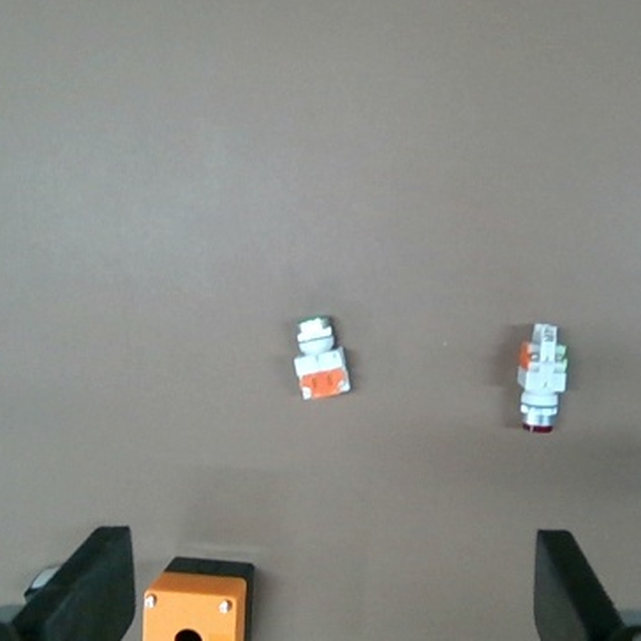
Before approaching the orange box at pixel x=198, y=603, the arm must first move 5.0 in to the left and 7.5 in down.
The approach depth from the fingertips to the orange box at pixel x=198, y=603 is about 13.2 in.
